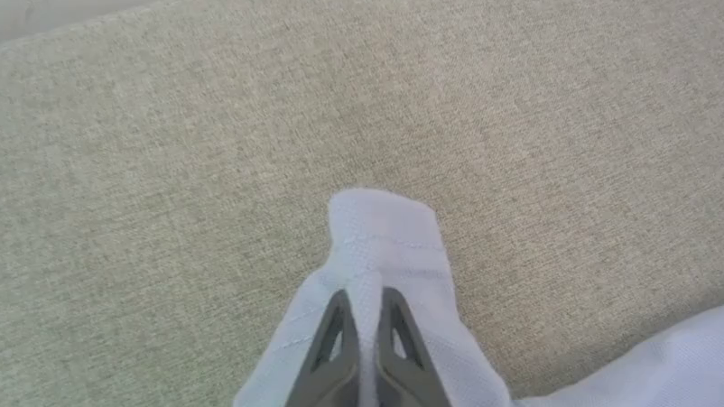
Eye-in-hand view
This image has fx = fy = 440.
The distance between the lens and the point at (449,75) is 19.4 cm.
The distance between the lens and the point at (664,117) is 20.0 cm.
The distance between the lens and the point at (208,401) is 14.1 cm.
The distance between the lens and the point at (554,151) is 18.6 cm.
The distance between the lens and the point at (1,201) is 15.4 cm.
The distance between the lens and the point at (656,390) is 14.7 cm.
